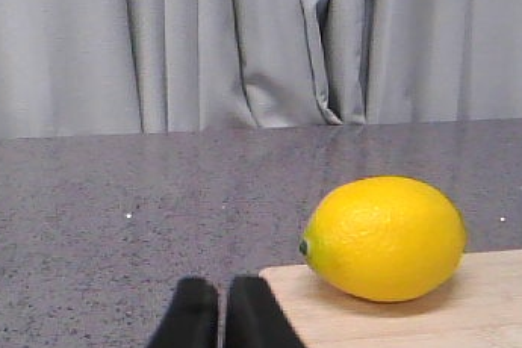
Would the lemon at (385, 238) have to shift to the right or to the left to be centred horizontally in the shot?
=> left
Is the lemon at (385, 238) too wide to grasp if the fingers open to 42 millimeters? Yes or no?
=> yes
